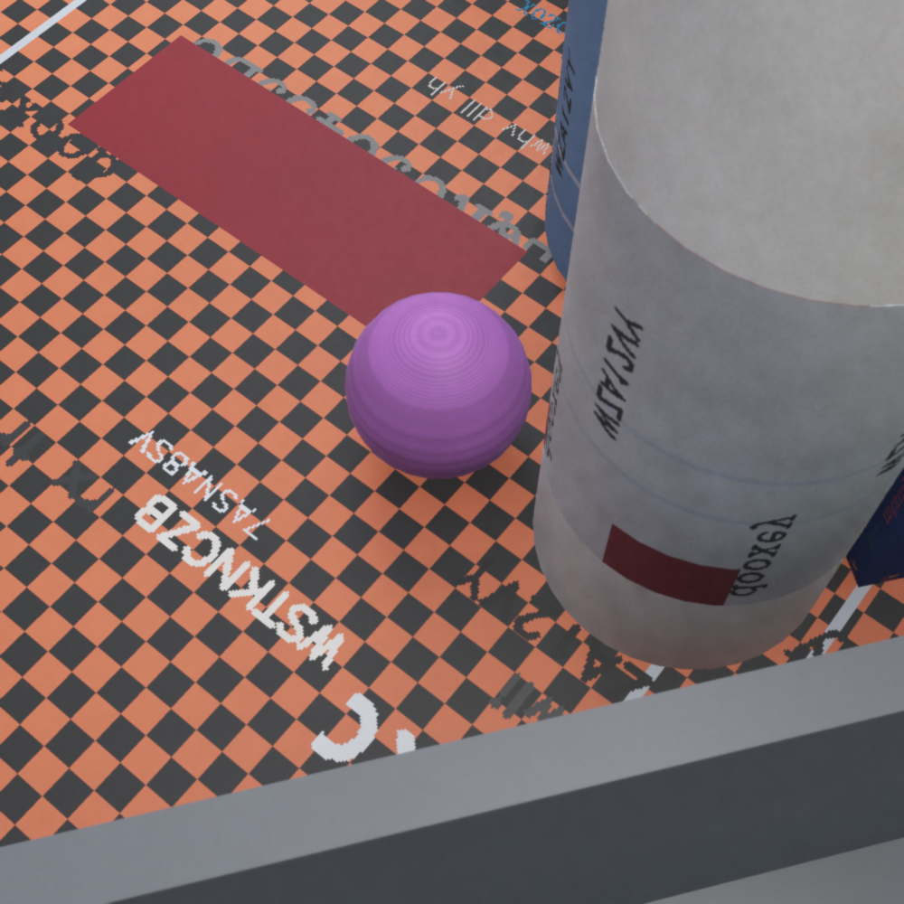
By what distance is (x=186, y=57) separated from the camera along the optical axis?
16.46 inches

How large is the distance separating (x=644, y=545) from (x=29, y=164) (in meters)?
0.23

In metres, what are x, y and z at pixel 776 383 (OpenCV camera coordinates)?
(0.051, -0.011, 0.207)

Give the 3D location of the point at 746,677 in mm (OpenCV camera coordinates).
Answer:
(43, 33, 192)

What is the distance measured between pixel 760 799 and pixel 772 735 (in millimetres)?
38

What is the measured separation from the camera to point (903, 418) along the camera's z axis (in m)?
0.22

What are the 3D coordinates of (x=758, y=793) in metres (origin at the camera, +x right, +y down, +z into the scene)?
(0.051, 0.056, 0.215)

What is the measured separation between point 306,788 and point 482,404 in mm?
142

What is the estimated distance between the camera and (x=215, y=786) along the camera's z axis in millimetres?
303

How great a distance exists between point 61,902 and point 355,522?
0.17 metres

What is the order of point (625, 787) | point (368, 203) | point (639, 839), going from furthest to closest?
point (368, 203), point (639, 839), point (625, 787)

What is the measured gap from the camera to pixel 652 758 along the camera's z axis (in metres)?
0.18

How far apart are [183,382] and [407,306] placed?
0.248 feet

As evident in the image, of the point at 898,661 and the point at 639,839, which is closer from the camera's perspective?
the point at 898,661

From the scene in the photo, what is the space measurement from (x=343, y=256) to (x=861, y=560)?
16.6 centimetres

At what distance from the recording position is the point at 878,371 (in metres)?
0.20

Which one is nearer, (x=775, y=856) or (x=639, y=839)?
(x=639, y=839)

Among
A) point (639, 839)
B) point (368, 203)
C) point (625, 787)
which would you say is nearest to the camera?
point (625, 787)

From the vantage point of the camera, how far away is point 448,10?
0.43 metres

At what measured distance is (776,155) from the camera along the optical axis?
16.8 centimetres

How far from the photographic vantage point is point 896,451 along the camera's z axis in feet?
0.78

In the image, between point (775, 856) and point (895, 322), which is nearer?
point (895, 322)

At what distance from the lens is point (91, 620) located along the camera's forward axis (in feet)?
1.06
